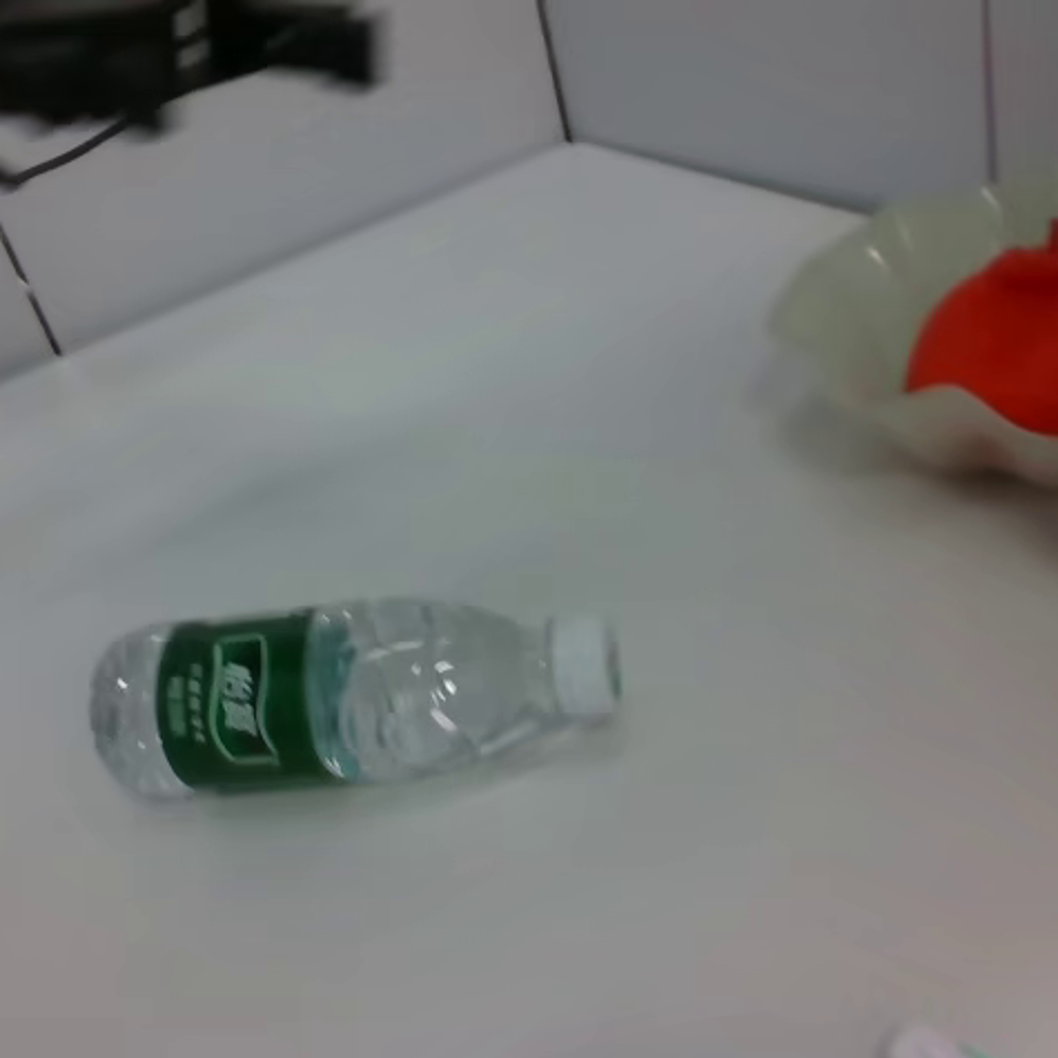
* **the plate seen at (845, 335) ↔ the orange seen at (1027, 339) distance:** 0.09 meters
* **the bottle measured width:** 0.06 meters
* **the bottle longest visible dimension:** 0.18 meters
